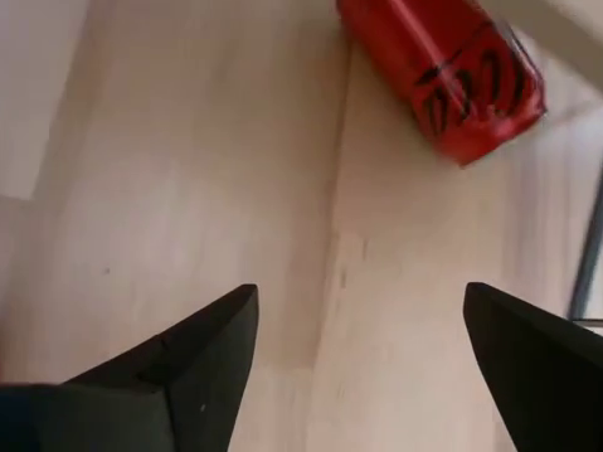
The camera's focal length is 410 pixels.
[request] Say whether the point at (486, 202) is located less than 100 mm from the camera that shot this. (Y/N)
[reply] N
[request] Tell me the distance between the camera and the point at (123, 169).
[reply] From the lens, the point at (123, 169) is about 197 mm away.
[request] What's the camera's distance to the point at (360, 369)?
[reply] Looking through the camera, the point at (360, 369) is about 208 mm away.
